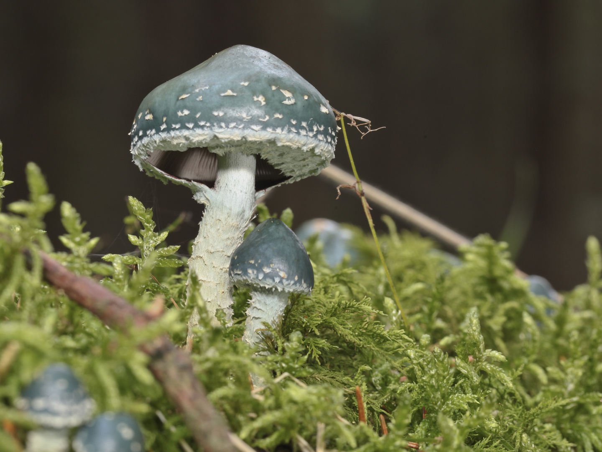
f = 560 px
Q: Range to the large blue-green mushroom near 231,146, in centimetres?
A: Around 13.4 centimetres.
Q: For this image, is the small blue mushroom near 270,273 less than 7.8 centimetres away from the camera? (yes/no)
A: No
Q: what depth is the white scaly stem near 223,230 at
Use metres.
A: It's 0.143 metres away.
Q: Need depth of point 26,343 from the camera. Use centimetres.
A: 8.2 centimetres from the camera.
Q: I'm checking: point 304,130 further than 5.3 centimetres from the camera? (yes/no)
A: Yes
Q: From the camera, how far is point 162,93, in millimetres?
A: That's 126 millimetres.
